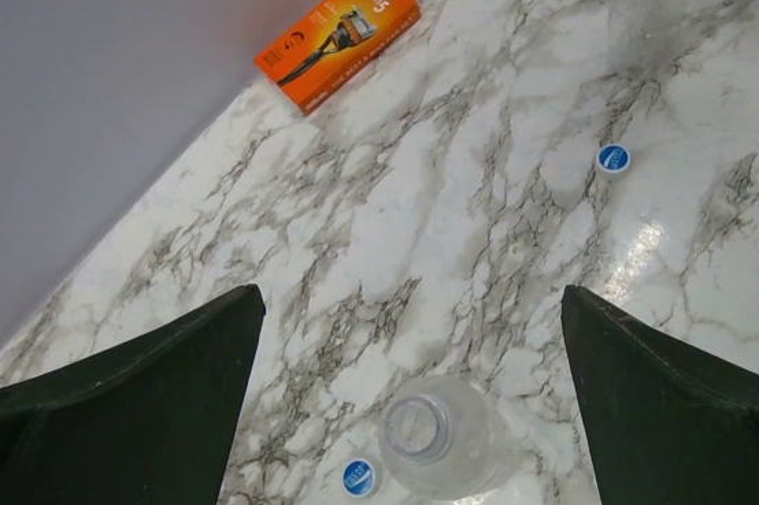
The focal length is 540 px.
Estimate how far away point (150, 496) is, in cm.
9.2
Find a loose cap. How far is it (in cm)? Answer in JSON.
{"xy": [358, 476], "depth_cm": 41.7}
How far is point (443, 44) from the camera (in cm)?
58.4
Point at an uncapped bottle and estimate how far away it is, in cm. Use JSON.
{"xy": [437, 437], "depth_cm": 23.9}
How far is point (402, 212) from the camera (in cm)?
51.6
